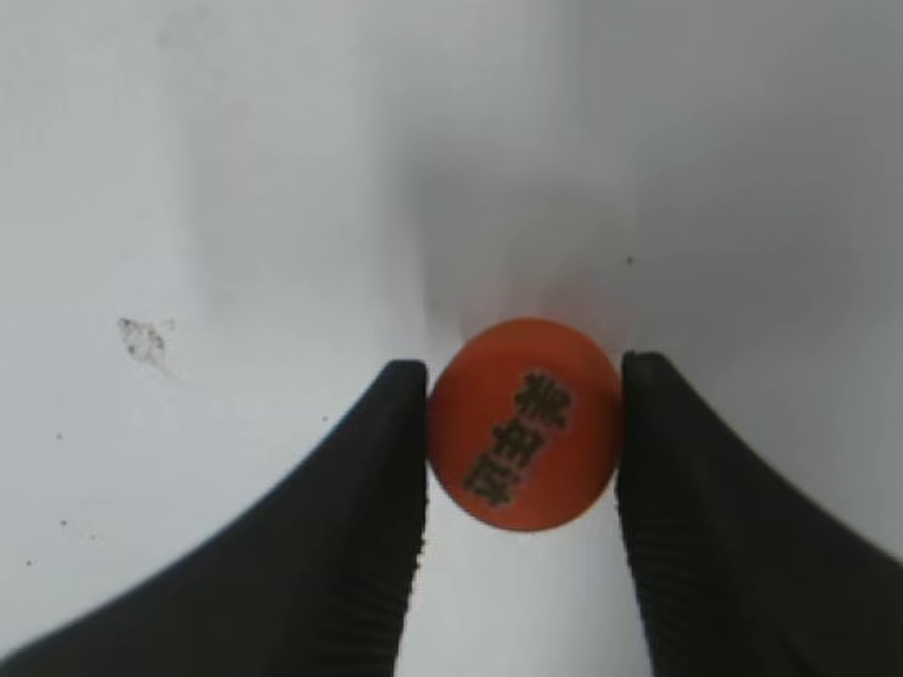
the cap near <526, 422> fingertip range = 0.3 inches
